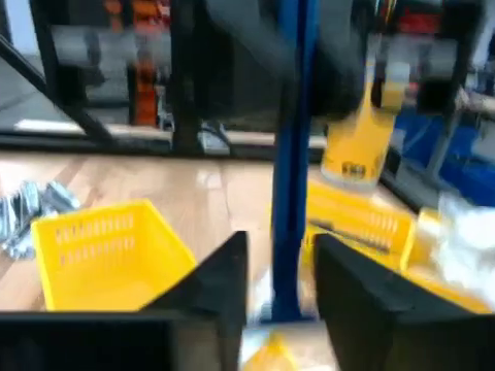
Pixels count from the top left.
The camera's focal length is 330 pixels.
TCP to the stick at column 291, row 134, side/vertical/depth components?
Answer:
Should be 0.1 in to the right, 1.5 in up and 0.2 in back.
